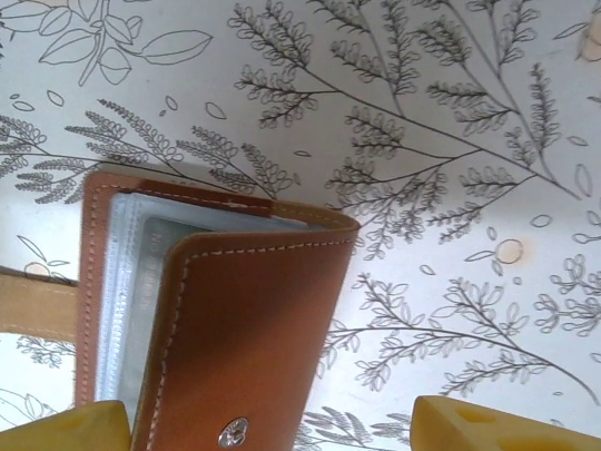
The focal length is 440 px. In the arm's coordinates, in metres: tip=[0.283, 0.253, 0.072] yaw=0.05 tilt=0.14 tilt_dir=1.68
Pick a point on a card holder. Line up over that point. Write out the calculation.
Card holder: at (240, 353)
Where the gripper would land: (270, 365)
Offset right in the image ≈ -0.008 m
Offset up in the image ≈ 0.008 m
Image right, in the arm's axes = (cos(yaw), sin(yaw)) = (cos(0.05), sin(0.05)) = (0.999, 0.050)
Image up, in the arm's axes = (-sin(yaw), cos(yaw)) = (-0.050, 0.999)
Move = offset right × image right + offset up × image up = -0.008 × (0.999, 0.050) + 0.008 × (-0.050, 0.999) = (-0.008, 0.008) m
Goal = tip + move = (0.283, 0.253) + (-0.008, 0.008) = (0.275, 0.261) m
Distance to move = √((-0.008)² + 0.008²) = 0.011 m
Lined up to begin with (within 0.02 m)? 0.011 < 0.02, so yes
